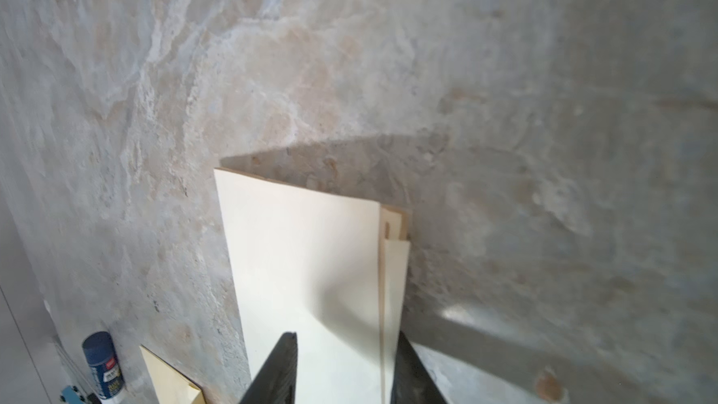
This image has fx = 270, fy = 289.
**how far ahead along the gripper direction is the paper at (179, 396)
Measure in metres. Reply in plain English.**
Ignoring sideways offset, the paper at (179, 396) is ahead of the fingertips along the tool axis by 0.085 metres.

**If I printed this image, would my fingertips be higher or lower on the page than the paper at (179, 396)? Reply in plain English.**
In the image, the fingertips appear higher than the paper at (179, 396).

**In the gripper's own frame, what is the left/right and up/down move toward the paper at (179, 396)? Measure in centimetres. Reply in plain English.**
The sideways and vertical offset from the gripper's axis to the paper at (179, 396) is 14.4 centimetres left and 18.2 centimetres down.

